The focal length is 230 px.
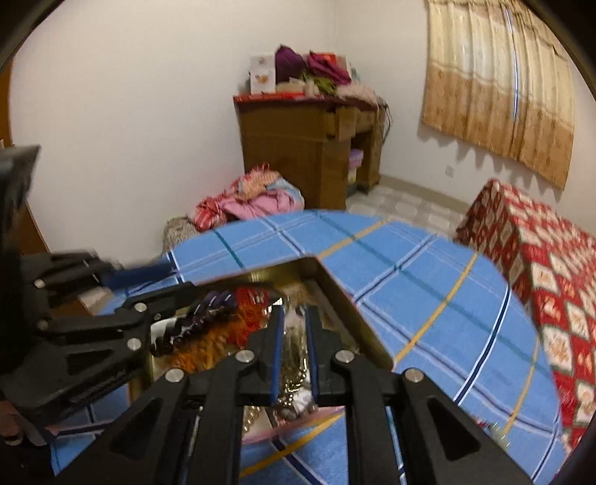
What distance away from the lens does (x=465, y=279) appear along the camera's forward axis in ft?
0.792

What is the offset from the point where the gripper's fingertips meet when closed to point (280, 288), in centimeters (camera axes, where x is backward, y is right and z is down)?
(-12.3, -1.2, 0.1)

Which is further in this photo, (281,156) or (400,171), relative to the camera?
(400,171)

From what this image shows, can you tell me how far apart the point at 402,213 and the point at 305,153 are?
984 millimetres

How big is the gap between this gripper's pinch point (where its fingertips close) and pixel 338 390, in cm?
6.7

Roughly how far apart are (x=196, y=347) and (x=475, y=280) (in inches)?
13.66

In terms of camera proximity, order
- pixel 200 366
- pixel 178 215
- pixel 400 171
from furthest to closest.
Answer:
pixel 400 171 → pixel 178 215 → pixel 200 366

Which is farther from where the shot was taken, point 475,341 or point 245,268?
point 245,268

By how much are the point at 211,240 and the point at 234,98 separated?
117.0 centimetres

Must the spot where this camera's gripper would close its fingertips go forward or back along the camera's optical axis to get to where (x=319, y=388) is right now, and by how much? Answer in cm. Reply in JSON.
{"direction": "back", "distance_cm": 6.4}

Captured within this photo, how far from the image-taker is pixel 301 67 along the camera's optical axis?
3.277ft

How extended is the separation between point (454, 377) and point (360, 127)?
59.36 inches

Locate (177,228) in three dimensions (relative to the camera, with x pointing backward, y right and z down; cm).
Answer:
(-104.8, -57.4, -13.1)

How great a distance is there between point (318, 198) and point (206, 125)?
2.413ft

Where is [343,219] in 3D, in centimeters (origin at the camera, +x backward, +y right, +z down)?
(-35.6, 8.4, -5.5)

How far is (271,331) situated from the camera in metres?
0.094

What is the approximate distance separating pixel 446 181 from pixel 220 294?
214.8 centimetres

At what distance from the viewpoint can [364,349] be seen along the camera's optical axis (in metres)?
0.181

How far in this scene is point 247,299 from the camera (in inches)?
8.29

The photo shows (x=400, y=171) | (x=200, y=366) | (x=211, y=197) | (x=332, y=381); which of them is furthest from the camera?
(x=400, y=171)

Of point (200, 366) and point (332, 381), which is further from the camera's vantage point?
point (200, 366)

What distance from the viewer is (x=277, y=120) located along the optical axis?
1.045 meters

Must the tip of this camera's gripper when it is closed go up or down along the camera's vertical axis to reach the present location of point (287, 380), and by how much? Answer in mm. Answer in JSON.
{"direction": "down", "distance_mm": 59}

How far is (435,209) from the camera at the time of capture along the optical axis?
1.684 m

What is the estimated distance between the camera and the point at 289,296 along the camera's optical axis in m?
0.248

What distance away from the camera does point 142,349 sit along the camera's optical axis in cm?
8.4

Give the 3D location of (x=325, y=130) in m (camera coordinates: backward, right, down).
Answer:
(-0.949, 0.161, -0.580)
